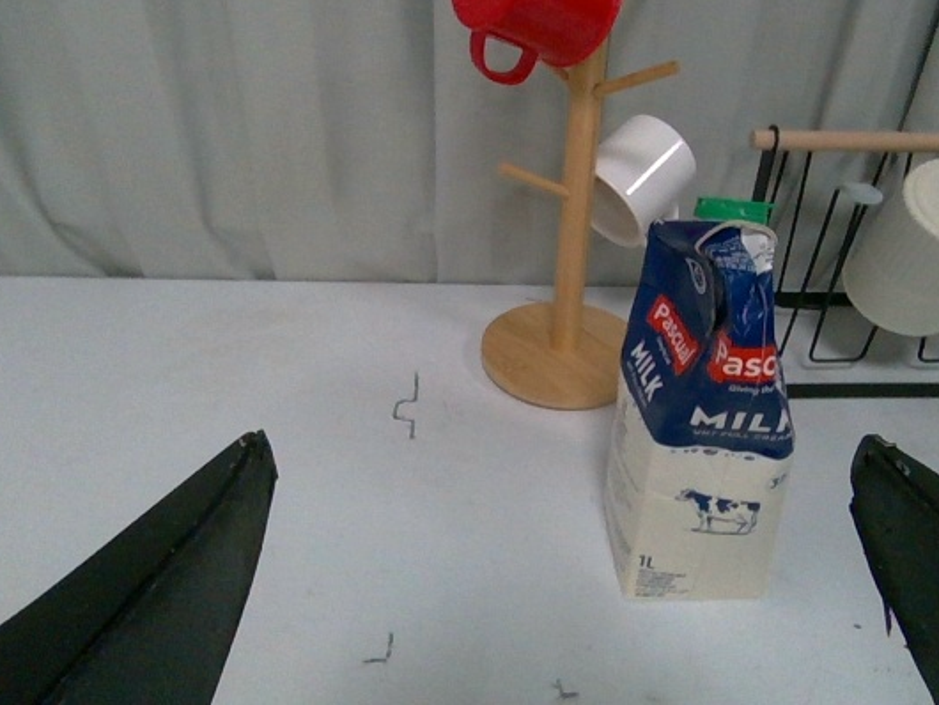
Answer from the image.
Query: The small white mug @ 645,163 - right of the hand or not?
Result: Yes.
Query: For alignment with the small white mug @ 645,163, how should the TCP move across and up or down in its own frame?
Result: 9.9 cm right; 9.3 cm down.
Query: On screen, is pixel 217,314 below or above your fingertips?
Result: Above.
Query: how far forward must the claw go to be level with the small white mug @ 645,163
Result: 37.4 cm.
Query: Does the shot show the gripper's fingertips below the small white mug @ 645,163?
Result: Yes.
